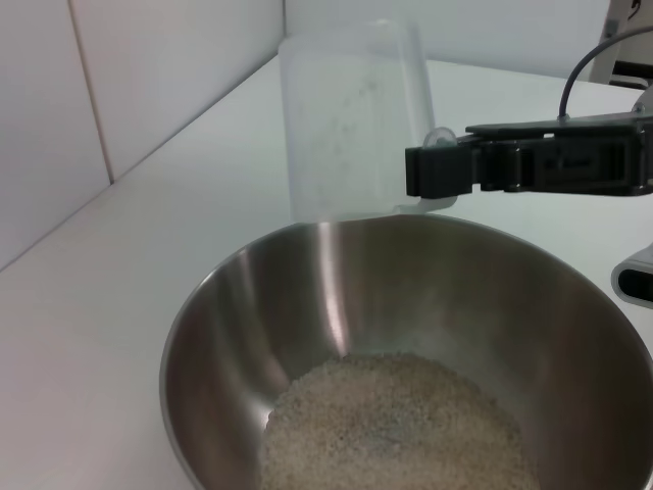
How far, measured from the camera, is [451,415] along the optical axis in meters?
0.36

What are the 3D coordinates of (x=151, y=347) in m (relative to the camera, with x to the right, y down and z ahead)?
(-0.110, 0.065, 0.408)

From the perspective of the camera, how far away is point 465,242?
372 mm

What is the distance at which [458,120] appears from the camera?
654 mm

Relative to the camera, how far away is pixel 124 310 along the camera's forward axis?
43.6 centimetres

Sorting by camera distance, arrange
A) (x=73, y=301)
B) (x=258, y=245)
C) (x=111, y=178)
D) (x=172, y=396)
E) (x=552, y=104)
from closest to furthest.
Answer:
(x=172, y=396), (x=258, y=245), (x=73, y=301), (x=111, y=178), (x=552, y=104)

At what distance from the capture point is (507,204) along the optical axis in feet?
1.74

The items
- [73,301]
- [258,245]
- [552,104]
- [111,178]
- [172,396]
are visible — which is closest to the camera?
[172,396]

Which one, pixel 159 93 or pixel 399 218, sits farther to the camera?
pixel 159 93

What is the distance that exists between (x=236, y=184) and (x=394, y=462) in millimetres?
308

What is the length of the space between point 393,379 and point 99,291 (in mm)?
222

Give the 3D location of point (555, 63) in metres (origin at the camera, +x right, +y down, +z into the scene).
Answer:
(0.278, -0.217, 0.740)

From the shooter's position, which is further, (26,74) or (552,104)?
(552,104)

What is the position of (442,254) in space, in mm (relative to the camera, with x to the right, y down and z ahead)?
(75, 4, 378)

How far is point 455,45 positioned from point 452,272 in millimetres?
480

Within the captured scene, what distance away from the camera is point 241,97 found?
70.8cm

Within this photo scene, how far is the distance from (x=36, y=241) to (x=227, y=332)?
24.4 centimetres

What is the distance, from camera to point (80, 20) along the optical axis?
490 millimetres

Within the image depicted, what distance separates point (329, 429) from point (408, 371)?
0.06m

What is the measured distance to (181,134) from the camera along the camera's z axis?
0.64 metres

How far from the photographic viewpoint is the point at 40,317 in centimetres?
43.1

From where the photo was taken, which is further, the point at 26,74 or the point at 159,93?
the point at 159,93

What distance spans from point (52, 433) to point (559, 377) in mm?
285
